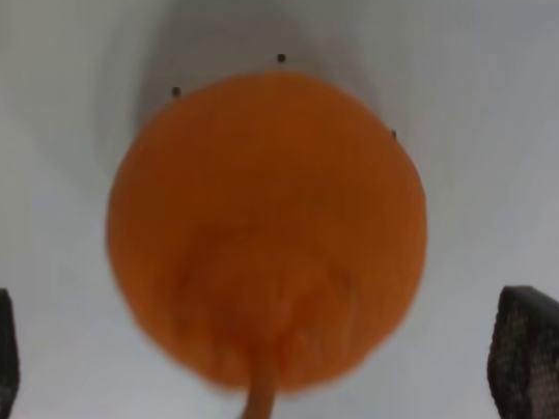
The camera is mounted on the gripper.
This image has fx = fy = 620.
**I'm the arm. In my wrist camera, how far is the orange near column 267, row 226 above or below where I'm pointing in cm? Format: JSON Use signs: + is up.**
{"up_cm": 1.0}

**The gripper needs to line up with the orange near column 267, row 226; what side-to-side move does that take in cm? Format: JSON Positive means right.**
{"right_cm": 0.4}

**Distance the end effector must still advance to draw even with the orange near column 267, row 226 in cm? Format: JSON**
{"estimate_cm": 2.5}

